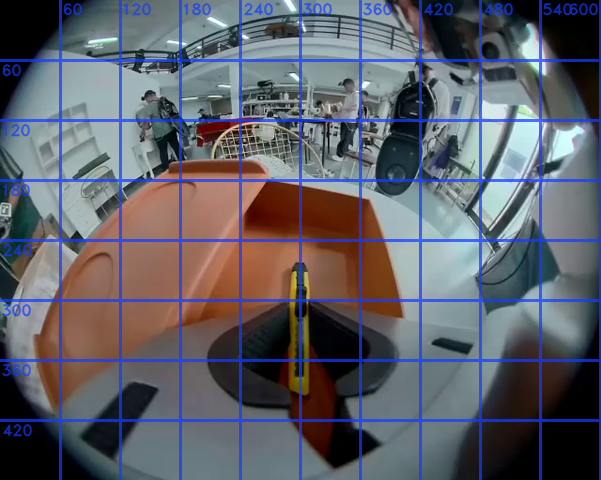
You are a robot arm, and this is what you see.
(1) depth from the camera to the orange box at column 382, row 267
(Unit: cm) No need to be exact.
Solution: ~9 centimetres
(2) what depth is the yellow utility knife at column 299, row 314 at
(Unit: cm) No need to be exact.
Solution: ~10 centimetres
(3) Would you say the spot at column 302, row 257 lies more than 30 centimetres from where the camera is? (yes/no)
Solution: no
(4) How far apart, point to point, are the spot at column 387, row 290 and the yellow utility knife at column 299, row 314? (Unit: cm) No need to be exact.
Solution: ~7 centimetres
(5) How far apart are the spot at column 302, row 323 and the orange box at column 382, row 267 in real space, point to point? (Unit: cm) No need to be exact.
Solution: ~7 centimetres
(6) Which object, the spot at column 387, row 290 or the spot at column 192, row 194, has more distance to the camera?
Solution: the spot at column 192, row 194
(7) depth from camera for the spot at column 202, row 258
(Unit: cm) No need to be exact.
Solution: ~7 centimetres
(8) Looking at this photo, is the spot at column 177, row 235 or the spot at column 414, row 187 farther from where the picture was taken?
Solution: the spot at column 414, row 187
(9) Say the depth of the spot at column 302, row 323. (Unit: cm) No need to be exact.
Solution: ~10 centimetres
